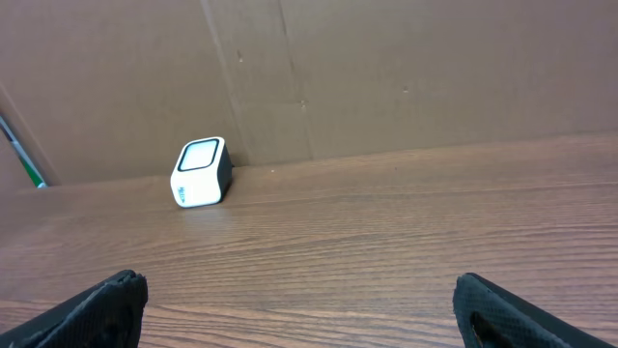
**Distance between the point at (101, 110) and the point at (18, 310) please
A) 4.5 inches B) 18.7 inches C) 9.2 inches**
B

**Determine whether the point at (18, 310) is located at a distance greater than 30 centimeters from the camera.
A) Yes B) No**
A

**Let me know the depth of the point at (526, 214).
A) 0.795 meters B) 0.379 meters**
B

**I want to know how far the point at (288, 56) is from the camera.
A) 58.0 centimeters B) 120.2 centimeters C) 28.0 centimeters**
A

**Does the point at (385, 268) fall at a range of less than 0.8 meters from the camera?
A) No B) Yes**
B

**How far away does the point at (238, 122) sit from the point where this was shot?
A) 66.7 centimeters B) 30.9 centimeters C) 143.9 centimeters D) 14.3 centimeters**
A

